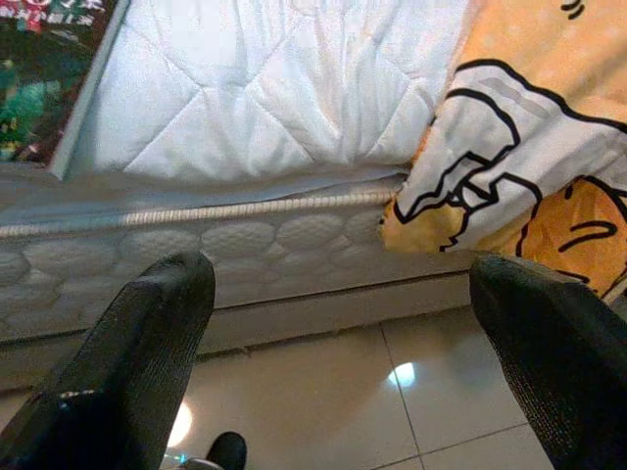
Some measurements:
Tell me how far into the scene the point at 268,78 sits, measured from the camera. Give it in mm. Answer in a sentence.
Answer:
I'd say 297 mm.
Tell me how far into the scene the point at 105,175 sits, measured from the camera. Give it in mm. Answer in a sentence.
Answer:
I'd say 275 mm.
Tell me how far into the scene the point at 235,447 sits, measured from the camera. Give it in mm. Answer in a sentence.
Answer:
I'd say 652 mm.
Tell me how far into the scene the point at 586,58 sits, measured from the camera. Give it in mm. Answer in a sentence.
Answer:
I'd say 331 mm.
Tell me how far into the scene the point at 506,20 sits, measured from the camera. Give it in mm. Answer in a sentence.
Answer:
I'd say 329 mm.
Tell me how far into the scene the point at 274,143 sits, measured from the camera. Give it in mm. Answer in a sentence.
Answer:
I'd say 298 mm.
